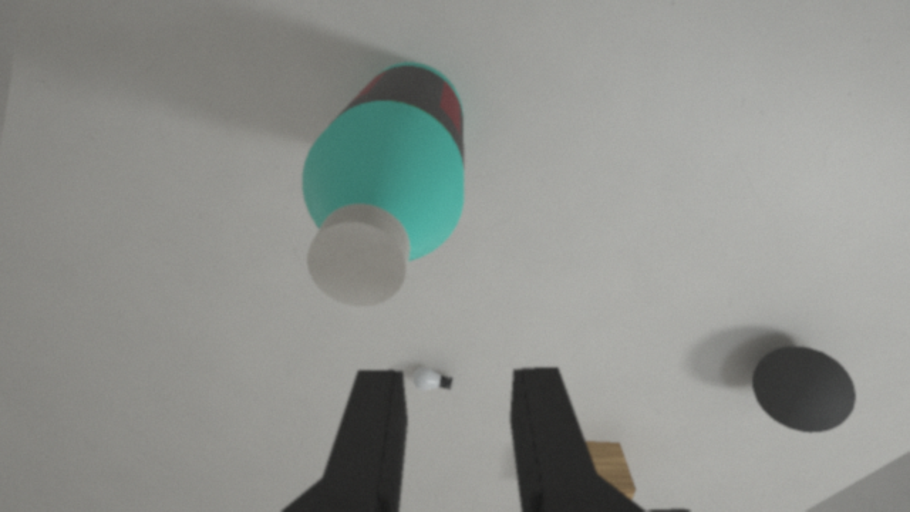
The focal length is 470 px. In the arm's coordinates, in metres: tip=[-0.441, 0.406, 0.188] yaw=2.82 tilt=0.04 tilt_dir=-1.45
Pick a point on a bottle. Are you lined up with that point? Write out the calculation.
Bottle: at (384, 177)
Going straight down, the gripper lands at: (459, 217)
Gap right in the picture ≈ -0.025 m
Gap up in the picture ≈ 0.028 m
Picture right, in the arm's axes = (cos(yaw), sin(yaw)) = (cos(2.82), sin(2.82)) = (-0.949, 0.316)
Picture up, in the arm's axes = (-sin(yaw), cos(yaw)) = (-0.316, -0.949)
Move = gap right × picture right + gap up × picture up = -0.025 × (-0.949, 0.316) + 0.028 × (-0.316, -0.949) = (0.015, -0.034) m
New position = tip + move = (-0.441, 0.406) + (0.015, -0.034) = (-0.426, 0.372) m
Length of the move = √(0.015² + (-0.034)²) = 0.037 m
Lined up (within 0.02 m)? 0.037 ≥ 0.02, so no
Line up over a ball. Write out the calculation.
Ball: at (804, 388)
Going straight down, the gripper lands at: (459, 217)
Gap right in the picture ≈ 0.255 m
Gap up in the picture ≈ -0.180 m
Picture right, in the arm's axes = (cos(yaw), sin(yaw)) = (cos(2.82), sin(2.82)) = (-0.949, 0.316)
Picture up, in the arm's axes = (-sin(yaw), cos(yaw)) = (-0.316, -0.949)
Move = gap right × picture right + gap up × picture up = 0.255 × (-0.949, 0.316) + (-0.180) × (-0.316, -0.949) = (-0.185, 0.251) m
New position = tip + move = (-0.441, 0.406) + (-0.185, 0.251) = (-0.626, 0.657) m
Length of the move = √((-0.185)² + 0.251²) = 0.312 m
Lined up before the move (within 0.02 m)? 0.312 ≥ 0.02, so no
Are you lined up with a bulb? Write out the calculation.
Bulb: at (431, 380)
Going straight down, the gripper lands at: (459, 217)
Gap right in the picture ≈ -0.027 m
Gap up in the picture ≈ -0.208 m
Picture right, in the arm's axes = (cos(yaw), sin(yaw)) = (cos(2.82), sin(2.82)) = (-0.949, 0.316)
Picture up, in the arm's axes = (-sin(yaw), cos(yaw)) = (-0.316, -0.949)
Move = gap right × picture right + gap up × picture up = -0.027 × (-0.949, 0.316) + (-0.208) × (-0.316, -0.949) = (0.091, 0.189) m
New position = tip + move = (-0.441, 0.406) + (0.091, 0.189) = (-0.350, 0.595) m
Length of the move = √(0.091² + 0.189²) = 0.210 m
Lined up (within 0.02 m)? 0.210 ≥ 0.02, so no
